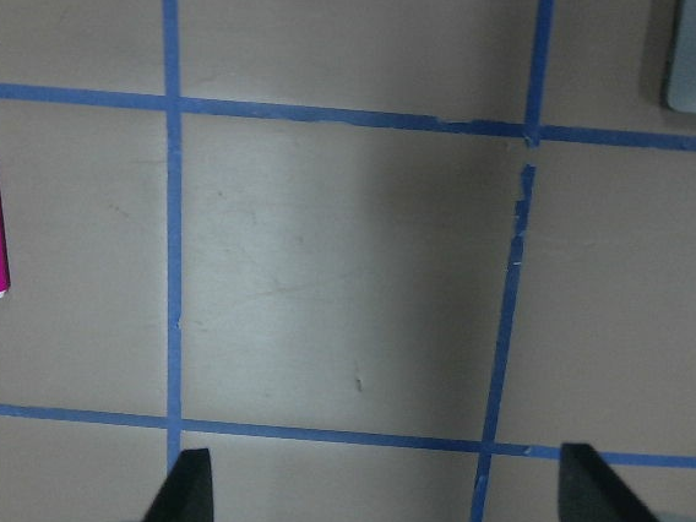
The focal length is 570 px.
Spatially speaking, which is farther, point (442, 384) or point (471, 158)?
point (442, 384)

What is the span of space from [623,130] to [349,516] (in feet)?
1.164

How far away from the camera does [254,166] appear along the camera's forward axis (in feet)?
1.273

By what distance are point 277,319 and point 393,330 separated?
86 mm

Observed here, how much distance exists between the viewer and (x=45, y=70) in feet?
1.215

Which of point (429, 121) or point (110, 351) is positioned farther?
point (110, 351)

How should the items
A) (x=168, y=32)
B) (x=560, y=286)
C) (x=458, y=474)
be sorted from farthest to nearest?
(x=458, y=474) → (x=560, y=286) → (x=168, y=32)

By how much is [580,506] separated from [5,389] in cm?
43.5

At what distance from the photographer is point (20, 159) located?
0.385 m

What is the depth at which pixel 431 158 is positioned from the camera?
388mm

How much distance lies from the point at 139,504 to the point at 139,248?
0.214 m

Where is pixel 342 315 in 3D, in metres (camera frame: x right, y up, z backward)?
(-0.004, -0.040, -0.417)

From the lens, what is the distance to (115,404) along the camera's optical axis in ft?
1.425

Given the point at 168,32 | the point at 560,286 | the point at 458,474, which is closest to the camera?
the point at 168,32

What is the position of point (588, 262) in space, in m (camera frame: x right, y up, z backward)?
(0.171, -0.001, -0.408)

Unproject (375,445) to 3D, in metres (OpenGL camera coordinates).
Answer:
(0.021, -0.143, -0.444)

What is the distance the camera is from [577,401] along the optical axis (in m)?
0.436

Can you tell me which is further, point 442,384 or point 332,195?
point 442,384

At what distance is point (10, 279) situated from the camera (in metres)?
0.408

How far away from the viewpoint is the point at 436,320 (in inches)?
16.47

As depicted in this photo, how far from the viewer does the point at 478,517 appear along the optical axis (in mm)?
462

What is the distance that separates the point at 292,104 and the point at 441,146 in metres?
0.104

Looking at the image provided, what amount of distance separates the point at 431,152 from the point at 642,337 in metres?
0.209
